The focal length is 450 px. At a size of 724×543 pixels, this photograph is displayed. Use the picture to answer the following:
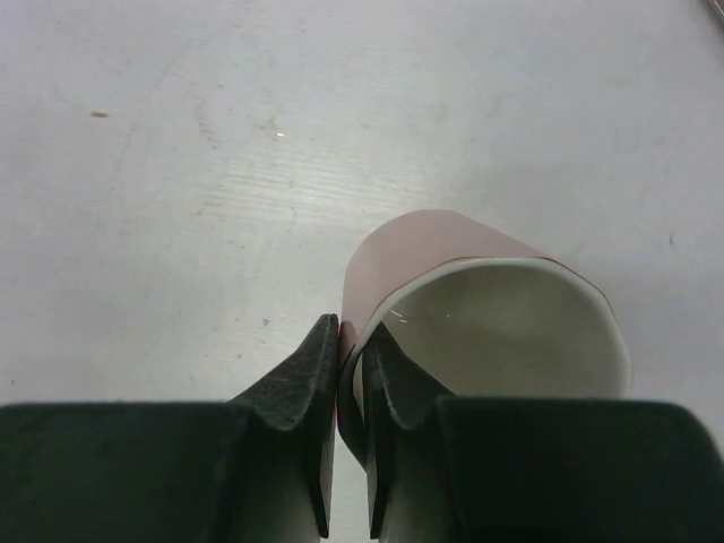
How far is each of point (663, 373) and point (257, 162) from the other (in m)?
0.284

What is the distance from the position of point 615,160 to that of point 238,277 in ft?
0.808

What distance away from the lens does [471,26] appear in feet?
0.878

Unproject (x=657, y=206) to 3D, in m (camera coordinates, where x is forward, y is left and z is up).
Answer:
(0.259, -0.175, 0.037)

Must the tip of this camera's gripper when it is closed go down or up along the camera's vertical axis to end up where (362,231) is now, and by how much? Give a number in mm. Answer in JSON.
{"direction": "up", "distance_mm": 43}

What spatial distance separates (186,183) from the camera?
0.986 feet

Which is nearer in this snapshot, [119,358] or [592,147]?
[592,147]

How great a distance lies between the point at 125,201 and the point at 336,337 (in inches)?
9.89

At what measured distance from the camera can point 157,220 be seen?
305 millimetres

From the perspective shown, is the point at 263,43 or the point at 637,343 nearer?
the point at 637,343

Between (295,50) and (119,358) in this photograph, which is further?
(119,358)

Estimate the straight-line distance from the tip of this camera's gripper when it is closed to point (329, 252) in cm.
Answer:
14.4

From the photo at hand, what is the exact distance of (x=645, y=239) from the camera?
0.261 meters

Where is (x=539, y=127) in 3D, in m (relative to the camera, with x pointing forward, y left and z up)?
(0.266, -0.108, 0.086)

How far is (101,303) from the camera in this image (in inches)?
12.42

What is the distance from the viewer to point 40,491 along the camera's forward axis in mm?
29

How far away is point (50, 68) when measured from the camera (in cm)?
31.0

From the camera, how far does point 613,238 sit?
10.37 inches

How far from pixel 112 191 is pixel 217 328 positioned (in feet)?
0.398

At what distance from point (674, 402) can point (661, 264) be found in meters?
0.084

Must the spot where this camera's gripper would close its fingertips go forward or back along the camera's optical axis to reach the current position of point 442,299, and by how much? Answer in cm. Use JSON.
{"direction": "forward", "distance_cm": 7.3}

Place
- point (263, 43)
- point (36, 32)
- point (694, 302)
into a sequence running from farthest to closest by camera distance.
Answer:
point (36, 32) > point (263, 43) > point (694, 302)

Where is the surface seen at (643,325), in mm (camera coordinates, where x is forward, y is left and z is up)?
(264, -170, -33)

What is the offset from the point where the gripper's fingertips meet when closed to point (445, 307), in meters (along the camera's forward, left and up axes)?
(0.073, -0.045, 0.000)

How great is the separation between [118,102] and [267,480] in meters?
0.332

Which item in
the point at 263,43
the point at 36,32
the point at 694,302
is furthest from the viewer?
the point at 36,32

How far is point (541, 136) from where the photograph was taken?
0.872 ft
